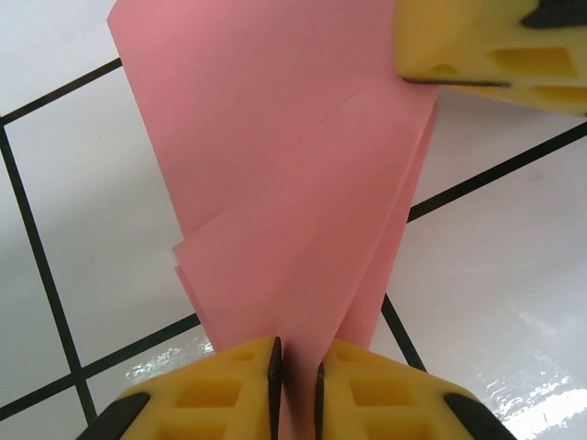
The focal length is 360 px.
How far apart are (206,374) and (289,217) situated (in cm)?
5.6

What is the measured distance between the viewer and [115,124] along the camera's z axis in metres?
0.133

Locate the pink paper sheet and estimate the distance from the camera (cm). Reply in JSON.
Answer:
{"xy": [294, 184], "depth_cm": 11.6}

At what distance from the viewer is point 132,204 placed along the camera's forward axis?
127mm

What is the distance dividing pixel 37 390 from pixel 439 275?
136mm

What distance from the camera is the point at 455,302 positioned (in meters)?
0.109

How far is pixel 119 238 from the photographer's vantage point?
0.410 feet

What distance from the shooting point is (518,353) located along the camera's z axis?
105 millimetres

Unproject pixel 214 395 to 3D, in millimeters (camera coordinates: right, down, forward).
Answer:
(-15, 34, 71)

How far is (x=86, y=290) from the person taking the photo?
12.3 cm

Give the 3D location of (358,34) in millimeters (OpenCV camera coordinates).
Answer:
(23, -65, 124)

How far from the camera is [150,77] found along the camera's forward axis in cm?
13.4

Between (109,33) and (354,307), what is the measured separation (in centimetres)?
13.7

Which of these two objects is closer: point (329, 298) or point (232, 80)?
point (329, 298)

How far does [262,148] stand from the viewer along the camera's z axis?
0.121 metres

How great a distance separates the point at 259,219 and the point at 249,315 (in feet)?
0.099
